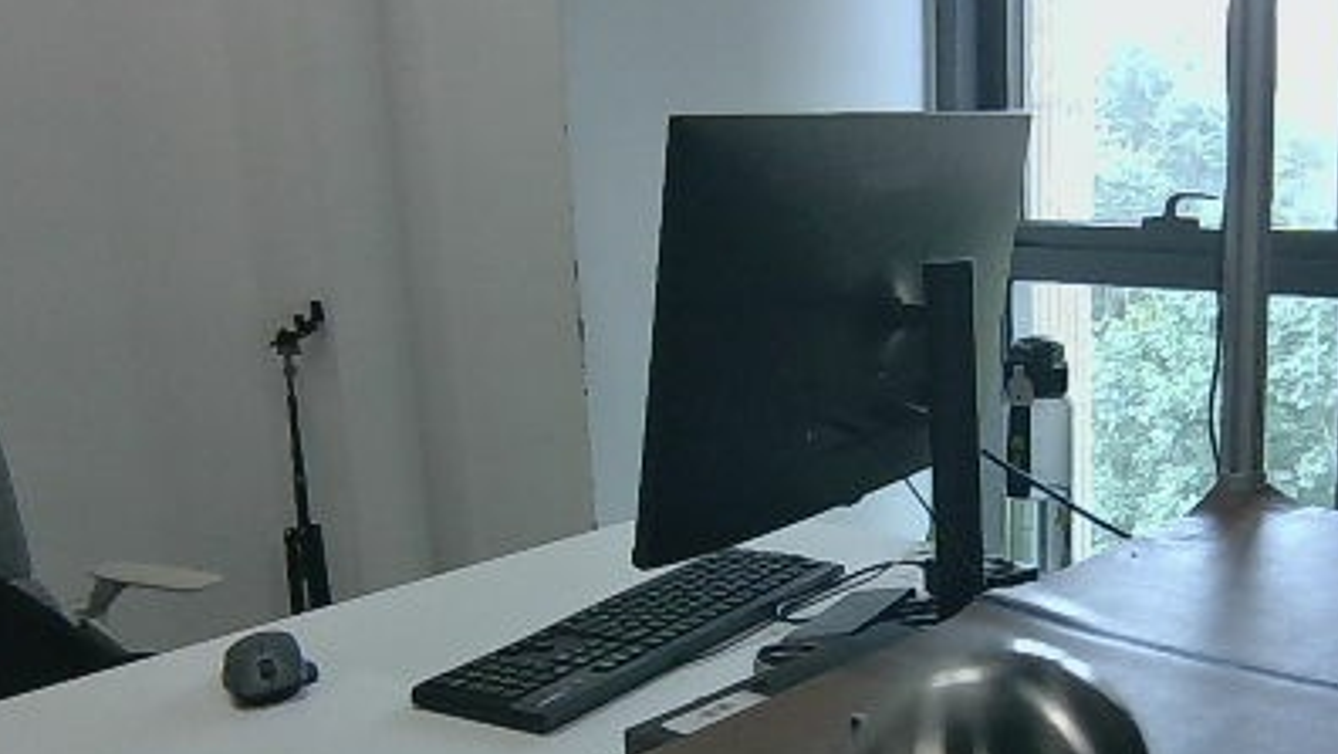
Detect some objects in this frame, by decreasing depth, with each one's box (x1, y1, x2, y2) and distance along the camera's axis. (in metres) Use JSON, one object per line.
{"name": "black keyboard", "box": [412, 548, 845, 734], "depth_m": 1.313}
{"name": "black computer mouse", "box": [220, 629, 318, 707], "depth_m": 1.288}
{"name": "black computer monitor", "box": [632, 112, 1027, 615], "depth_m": 1.207}

